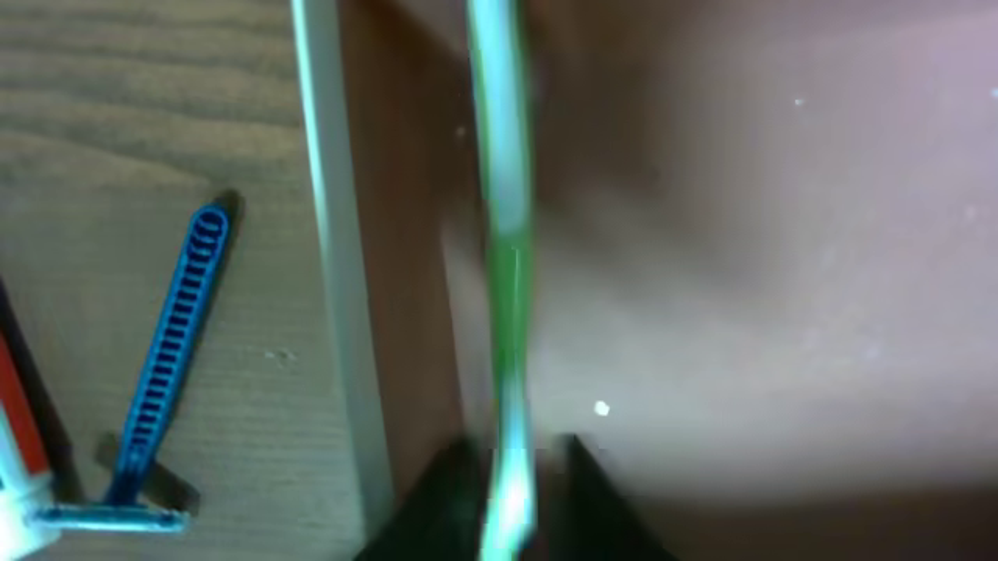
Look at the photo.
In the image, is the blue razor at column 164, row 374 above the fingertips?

Yep.

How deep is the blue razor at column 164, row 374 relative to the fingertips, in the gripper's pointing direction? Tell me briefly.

6.5 centimetres more.

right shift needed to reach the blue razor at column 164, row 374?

nope

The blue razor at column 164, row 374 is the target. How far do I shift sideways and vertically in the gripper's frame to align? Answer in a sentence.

It's 11.1 centimetres left and 2.9 centimetres down in the gripper's frame.

